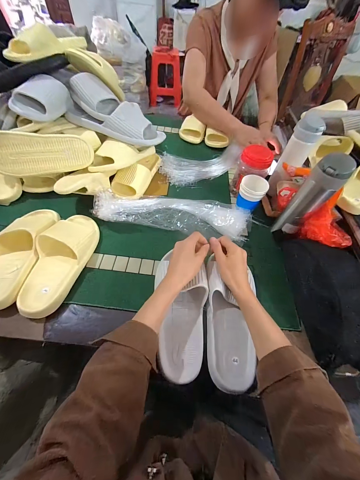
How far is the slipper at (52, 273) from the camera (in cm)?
42.7
